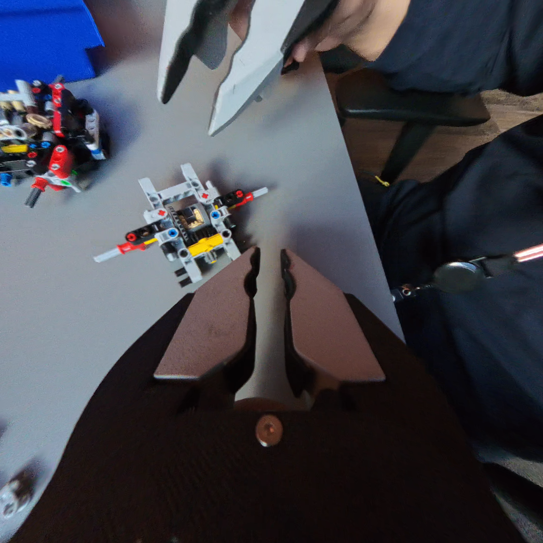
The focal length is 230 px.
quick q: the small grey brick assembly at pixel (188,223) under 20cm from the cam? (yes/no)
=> Yes
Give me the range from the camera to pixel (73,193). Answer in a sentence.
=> In camera coordinates, pixel (73,193) has a depth of 18.2cm.
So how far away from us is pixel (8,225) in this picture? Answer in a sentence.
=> Along the camera's viewing axis, pixel (8,225) is 16.6cm out.
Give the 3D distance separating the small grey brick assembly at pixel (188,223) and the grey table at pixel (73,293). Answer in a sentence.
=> In the real scene, the small grey brick assembly at pixel (188,223) and the grey table at pixel (73,293) are separated by 9.3cm, point to point.
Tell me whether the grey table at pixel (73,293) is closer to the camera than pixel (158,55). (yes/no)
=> Yes
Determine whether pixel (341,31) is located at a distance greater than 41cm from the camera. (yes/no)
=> No
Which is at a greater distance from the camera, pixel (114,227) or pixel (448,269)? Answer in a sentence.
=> Seen from the camera, of pixel (114,227) and pixel (448,269) the further one is pixel (114,227).
